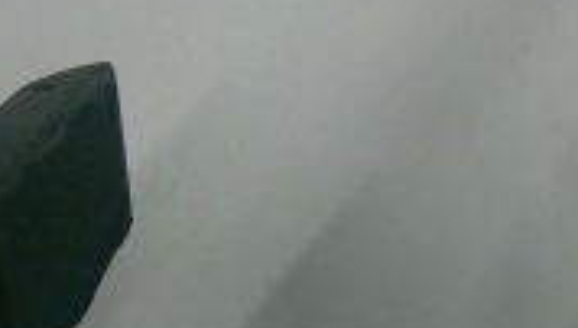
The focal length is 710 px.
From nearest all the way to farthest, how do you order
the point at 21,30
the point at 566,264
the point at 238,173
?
the point at 566,264 → the point at 238,173 → the point at 21,30

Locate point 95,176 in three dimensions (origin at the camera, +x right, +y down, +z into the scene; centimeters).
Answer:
(-2.5, 0.2, 9.5)

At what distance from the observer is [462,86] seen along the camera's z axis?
0.139m

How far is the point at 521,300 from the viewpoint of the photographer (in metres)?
0.119

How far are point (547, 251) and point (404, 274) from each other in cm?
2.5

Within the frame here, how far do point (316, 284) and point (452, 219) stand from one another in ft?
0.090

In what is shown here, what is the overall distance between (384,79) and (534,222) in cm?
4.2

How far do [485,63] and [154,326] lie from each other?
82 millimetres

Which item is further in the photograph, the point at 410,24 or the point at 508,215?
the point at 410,24

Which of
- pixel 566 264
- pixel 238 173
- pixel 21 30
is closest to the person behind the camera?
pixel 566 264

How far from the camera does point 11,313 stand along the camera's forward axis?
0.074 m

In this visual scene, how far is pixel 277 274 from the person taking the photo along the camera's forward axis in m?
0.130

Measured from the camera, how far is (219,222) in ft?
0.447

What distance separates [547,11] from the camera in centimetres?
14.3

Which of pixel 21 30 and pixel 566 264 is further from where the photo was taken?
pixel 21 30

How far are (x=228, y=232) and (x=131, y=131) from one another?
32mm

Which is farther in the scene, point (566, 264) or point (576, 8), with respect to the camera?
point (576, 8)

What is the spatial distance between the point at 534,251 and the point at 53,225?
8.1 cm

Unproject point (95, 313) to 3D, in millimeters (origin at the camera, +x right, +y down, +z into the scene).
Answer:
(-35, 27, 133)

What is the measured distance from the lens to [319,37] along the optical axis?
15.1 cm

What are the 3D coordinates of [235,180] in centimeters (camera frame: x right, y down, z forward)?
(-1.0, 0.3, 14.0)

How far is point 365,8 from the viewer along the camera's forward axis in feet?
0.499

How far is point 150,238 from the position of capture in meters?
0.138
